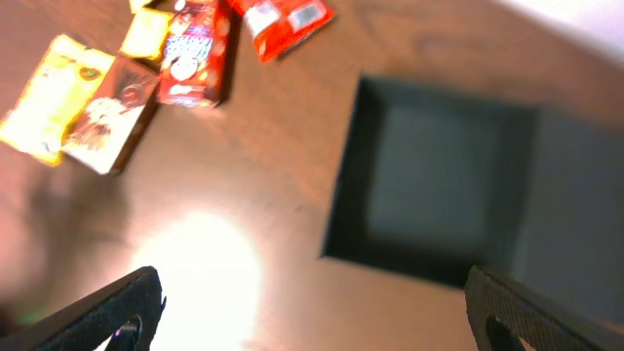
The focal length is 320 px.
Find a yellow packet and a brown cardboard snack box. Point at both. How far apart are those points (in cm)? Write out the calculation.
Yellow packet: pixel (68, 76), depth ≈ 44.0 cm
Brown cardboard snack box: pixel (115, 117), depth ≈ 41.4 cm
Offset across the image ≈ 10.3 cm
Depth offset = 44.0 - 41.4 = 2.6 cm
Straight-line distance = sqrt(offset across the image^2 + depth offset^2) = sqrt(10.3^2 + 2.6^2) = 10.6 cm
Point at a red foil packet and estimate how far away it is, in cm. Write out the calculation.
Pixel: (196, 44)
Opposite edges: (165, 48), (224, 55)
Span in the image = sqrt((224 - 165)^2 + (55 - 48)^2) = 59 px
True span ≈ 7.5 cm
Depth = focal length * true span / span in the image = 320 * 7.5 / 59 = 40.7 cm
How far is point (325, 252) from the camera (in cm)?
37.6
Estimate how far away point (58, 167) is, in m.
0.449
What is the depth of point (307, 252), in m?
0.393
